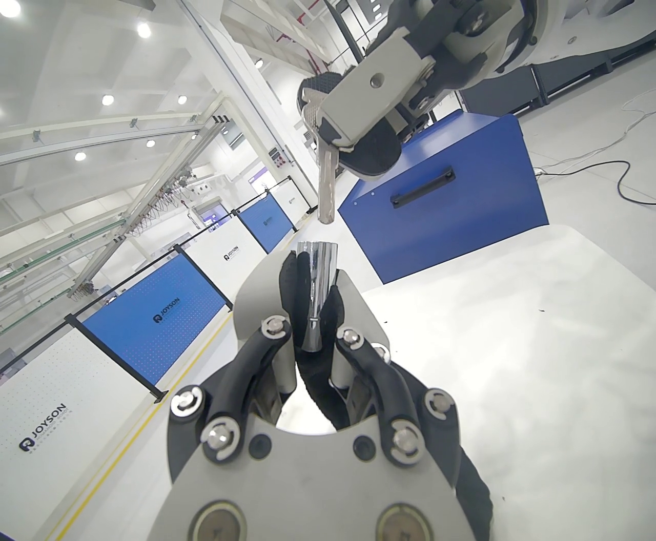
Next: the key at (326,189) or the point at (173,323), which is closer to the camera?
key at (326,189)

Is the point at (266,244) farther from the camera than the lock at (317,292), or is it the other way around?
point at (266,244)

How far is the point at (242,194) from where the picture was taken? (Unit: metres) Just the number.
7.13

